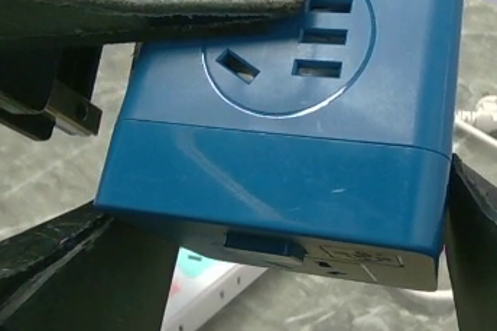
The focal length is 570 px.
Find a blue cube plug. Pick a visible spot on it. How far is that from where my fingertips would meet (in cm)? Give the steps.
Where the fingertips would meet: at (309, 173), depth: about 14.9 cm
Blue cube plug: at (288, 148), depth: about 9.3 cm
Forward = object depth - fingertip depth = 9.3 - 14.9 = -5.6 cm
Right of the fingertips: about -0.2 cm
Down from the fingertips: about -1.1 cm
Distance = sqrt(forward^2 + right^2 + down^2) = sqrt((-5.6)^2 + (-0.2)^2 + (-1.1)^2) = 5.7 cm
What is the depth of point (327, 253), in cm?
9.8
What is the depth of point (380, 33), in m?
0.097
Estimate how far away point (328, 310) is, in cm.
34.7
